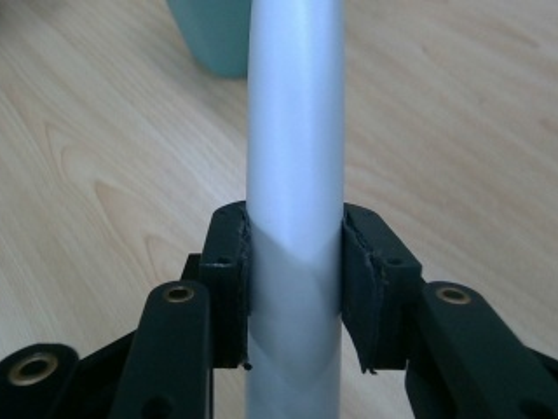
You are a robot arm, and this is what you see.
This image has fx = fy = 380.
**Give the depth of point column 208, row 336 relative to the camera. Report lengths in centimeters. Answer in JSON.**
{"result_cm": 6.0}

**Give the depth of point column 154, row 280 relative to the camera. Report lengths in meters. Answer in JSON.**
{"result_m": 0.215}

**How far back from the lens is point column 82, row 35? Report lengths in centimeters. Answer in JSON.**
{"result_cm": 30.5}

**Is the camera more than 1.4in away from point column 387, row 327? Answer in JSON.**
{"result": true}

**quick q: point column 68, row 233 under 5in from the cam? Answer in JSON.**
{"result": false}

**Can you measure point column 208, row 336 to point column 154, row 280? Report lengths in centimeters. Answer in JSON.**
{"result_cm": 16.7}

